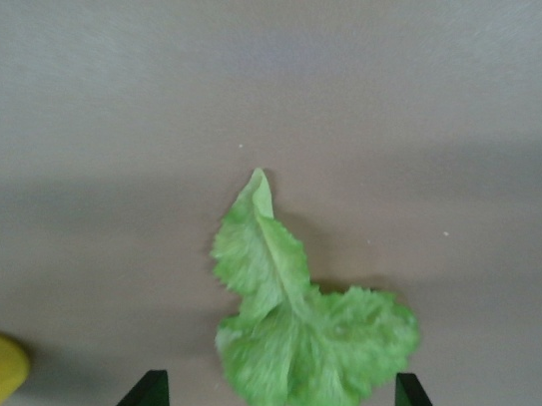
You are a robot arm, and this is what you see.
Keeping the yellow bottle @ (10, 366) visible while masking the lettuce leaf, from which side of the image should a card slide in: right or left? right
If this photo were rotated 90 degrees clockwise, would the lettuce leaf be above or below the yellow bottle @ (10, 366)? below
